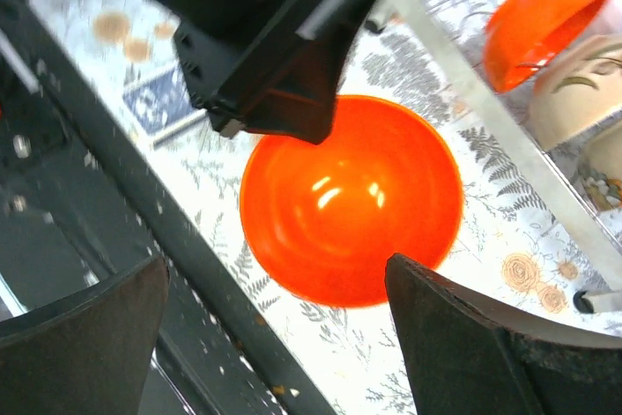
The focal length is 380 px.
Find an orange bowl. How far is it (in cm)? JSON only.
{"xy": [352, 200], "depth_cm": 22.7}
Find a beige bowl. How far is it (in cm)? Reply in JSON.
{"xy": [591, 83], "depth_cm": 31.2}
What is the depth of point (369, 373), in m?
0.341
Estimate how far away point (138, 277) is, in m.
0.120
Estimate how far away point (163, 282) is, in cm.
14.5
